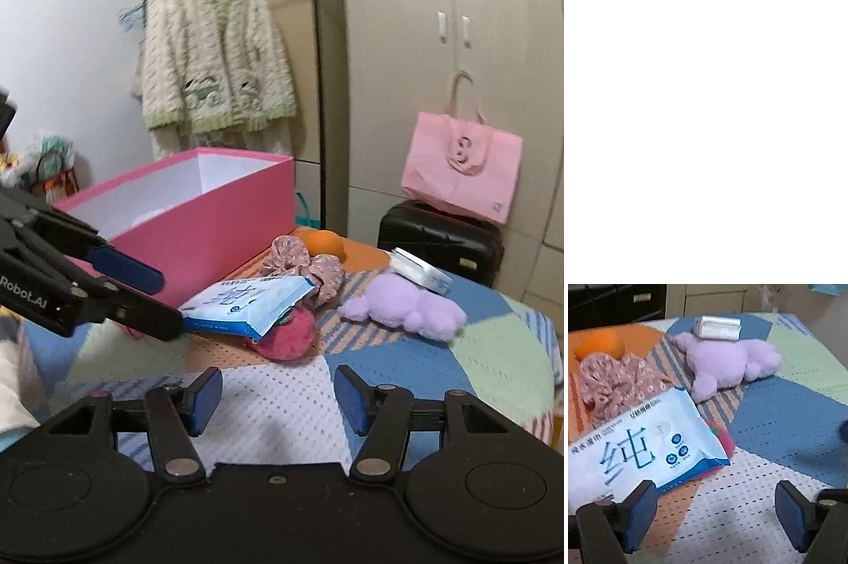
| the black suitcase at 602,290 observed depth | 779 millimetres. |
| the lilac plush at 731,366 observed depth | 330 millimetres. |
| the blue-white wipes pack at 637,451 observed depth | 232 millimetres. |
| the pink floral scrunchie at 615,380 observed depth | 289 millimetres. |
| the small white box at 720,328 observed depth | 337 millimetres. |
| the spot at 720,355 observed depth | 333 millimetres. |
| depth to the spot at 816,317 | 1035 millimetres. |
